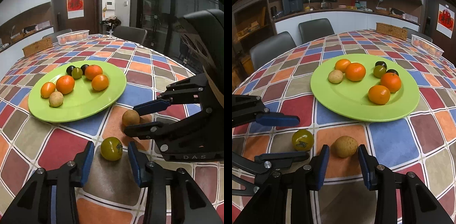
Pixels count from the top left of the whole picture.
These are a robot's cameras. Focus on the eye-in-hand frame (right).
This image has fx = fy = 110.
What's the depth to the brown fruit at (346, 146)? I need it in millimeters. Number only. 111
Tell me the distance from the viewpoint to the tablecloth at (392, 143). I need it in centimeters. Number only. 13
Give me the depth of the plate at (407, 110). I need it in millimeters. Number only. 141
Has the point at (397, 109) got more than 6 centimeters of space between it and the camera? yes
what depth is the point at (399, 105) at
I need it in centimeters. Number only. 15
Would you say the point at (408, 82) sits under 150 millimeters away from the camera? no
